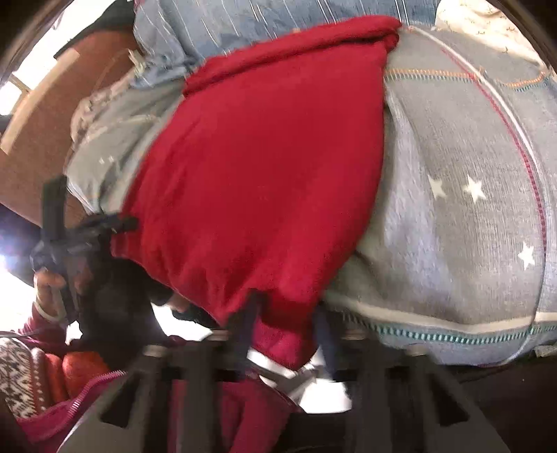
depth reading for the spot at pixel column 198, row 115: 0.245 metres
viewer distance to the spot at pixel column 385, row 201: 0.111 metres
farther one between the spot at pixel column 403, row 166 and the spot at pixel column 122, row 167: the spot at pixel column 122, row 167
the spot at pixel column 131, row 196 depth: 0.263 metres
